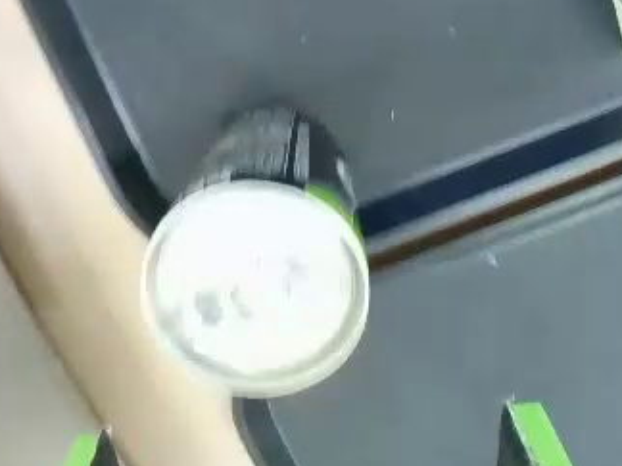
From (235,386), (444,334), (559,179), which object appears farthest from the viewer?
(444,334)

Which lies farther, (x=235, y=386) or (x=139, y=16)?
(x=139, y=16)

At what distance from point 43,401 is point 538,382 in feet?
0.737

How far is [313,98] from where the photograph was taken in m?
0.252

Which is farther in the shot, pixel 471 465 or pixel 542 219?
pixel 471 465

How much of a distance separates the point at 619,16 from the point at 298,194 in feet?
0.561

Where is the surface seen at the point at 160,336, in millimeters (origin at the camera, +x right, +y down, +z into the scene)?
(-35, 24, 157)

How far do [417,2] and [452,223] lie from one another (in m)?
0.086

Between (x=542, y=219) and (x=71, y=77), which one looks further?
(x=542, y=219)

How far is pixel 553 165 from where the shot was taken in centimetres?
26.3

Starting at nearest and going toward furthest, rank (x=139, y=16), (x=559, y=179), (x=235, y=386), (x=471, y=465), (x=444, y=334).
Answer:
1. (x=235, y=386)
2. (x=139, y=16)
3. (x=559, y=179)
4. (x=444, y=334)
5. (x=471, y=465)

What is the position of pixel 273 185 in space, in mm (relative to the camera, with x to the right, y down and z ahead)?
(-8, -10, 149)

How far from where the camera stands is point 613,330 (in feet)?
0.953

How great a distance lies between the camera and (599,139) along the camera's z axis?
260mm

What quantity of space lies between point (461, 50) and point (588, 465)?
21.3cm

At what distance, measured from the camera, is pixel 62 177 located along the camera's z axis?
261 millimetres

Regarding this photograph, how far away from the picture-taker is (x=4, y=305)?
0.279 m

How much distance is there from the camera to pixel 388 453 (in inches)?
12.18

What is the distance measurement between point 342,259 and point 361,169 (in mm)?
115

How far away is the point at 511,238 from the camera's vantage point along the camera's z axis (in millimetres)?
274

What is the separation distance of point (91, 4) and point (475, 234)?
17.2cm

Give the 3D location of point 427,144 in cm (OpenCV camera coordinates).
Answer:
(4.4, -3.3, 25.9)

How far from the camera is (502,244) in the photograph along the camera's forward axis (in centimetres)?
27.5
